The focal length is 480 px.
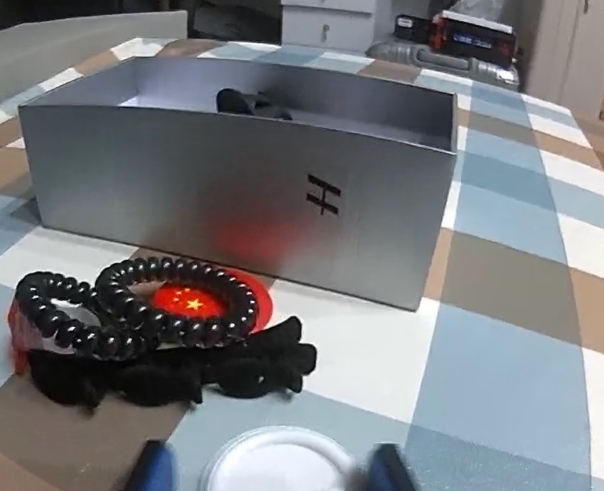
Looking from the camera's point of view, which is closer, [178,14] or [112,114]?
[112,114]

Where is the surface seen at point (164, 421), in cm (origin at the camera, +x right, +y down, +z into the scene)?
(-4.0, 5.1, 13.0)

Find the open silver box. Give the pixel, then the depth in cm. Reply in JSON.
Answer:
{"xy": [227, 175], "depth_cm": 17.3}

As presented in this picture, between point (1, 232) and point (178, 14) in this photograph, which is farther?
point (178, 14)

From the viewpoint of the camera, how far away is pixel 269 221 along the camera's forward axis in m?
0.178

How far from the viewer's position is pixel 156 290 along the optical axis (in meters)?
0.179

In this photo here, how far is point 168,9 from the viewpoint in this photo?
1880mm

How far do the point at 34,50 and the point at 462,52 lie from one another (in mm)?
1210

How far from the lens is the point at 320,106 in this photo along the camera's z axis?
24.6cm

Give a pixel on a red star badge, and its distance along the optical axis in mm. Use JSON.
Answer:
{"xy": [192, 300], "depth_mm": 164}

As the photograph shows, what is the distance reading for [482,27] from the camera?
1.254 m

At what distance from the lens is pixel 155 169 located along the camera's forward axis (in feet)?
0.593

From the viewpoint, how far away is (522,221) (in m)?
0.253

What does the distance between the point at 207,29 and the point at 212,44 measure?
1454mm

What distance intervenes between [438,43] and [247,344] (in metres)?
1.413

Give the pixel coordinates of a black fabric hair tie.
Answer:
(181, 372)

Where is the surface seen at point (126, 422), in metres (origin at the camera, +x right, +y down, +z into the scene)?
(-0.052, 0.051, 0.129)

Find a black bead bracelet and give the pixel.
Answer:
[141, 318]

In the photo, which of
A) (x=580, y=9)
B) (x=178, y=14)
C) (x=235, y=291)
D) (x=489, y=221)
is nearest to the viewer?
(x=235, y=291)

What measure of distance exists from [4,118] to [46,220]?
24.5 centimetres

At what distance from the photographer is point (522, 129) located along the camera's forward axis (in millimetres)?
414
